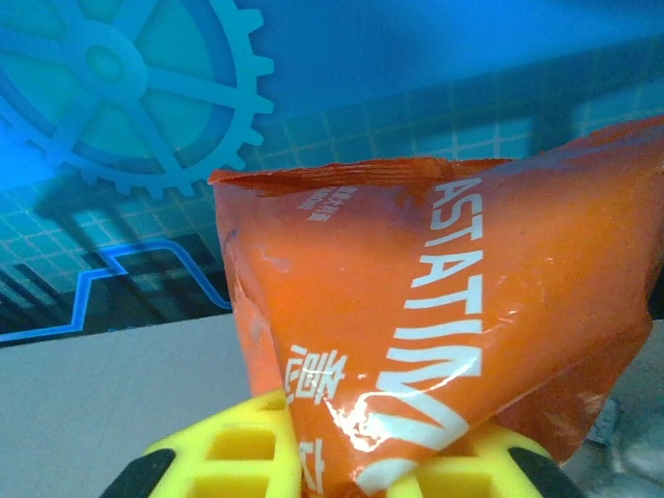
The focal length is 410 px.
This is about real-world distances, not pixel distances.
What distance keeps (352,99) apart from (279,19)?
8.6 cm

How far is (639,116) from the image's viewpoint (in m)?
0.351

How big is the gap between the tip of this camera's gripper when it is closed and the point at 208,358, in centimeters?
21.5

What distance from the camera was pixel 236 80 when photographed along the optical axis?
34.8 cm

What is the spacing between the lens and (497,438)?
0.065 meters

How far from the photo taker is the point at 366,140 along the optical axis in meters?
0.384

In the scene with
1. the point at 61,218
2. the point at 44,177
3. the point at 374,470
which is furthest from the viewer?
the point at 61,218

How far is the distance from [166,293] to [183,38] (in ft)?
1.166

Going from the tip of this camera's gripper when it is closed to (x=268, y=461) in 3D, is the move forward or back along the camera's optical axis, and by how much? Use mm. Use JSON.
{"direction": "back", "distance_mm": 34}

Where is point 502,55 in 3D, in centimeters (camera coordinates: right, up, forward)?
(13.5, 15.8, 32.1)

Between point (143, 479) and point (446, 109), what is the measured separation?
1.190 ft

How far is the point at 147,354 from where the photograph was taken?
30.0 cm

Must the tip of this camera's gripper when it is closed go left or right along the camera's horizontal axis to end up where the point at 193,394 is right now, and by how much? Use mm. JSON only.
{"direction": "left", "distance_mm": 94}

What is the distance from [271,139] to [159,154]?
11.8cm

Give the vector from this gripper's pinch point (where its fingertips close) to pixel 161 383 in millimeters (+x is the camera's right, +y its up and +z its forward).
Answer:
(-121, -56, 188)

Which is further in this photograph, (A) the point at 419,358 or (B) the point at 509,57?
(B) the point at 509,57

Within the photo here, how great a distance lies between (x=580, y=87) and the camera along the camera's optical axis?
13.20 inches

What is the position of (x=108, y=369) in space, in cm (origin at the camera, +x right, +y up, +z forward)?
(-16.8, -8.7, 30.1)

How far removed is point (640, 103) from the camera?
13.45 inches

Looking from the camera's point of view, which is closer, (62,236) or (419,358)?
(419,358)

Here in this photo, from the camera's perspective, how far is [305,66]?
13.27 inches

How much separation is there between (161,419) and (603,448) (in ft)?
1.577

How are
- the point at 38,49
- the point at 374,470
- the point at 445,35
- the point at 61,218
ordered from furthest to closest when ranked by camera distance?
the point at 61,218 → the point at 38,49 → the point at 445,35 → the point at 374,470

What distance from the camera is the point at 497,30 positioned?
0.308 metres

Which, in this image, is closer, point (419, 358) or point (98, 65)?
point (419, 358)

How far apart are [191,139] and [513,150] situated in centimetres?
30.9

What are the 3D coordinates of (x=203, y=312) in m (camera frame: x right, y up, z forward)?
(-0.192, -0.088, 0.600)
